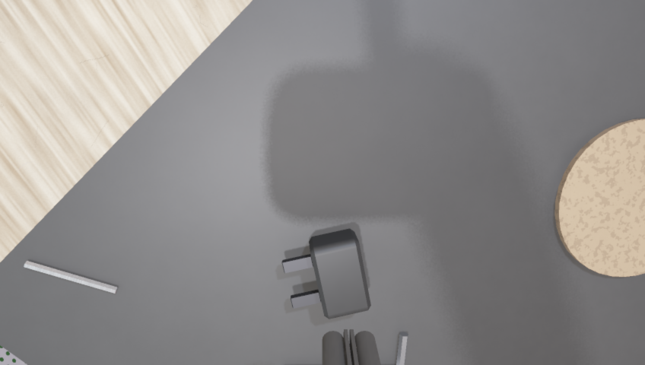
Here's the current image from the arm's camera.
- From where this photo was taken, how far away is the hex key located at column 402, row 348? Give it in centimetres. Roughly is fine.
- ~27 cm
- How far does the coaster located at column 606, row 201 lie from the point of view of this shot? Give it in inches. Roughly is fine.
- ~10 in
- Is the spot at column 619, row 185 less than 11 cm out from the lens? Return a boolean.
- False
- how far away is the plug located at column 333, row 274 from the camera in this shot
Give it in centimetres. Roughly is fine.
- ~23 cm
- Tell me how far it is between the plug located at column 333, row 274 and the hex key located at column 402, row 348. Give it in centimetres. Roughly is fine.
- ~8 cm
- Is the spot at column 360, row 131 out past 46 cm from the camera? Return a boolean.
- False
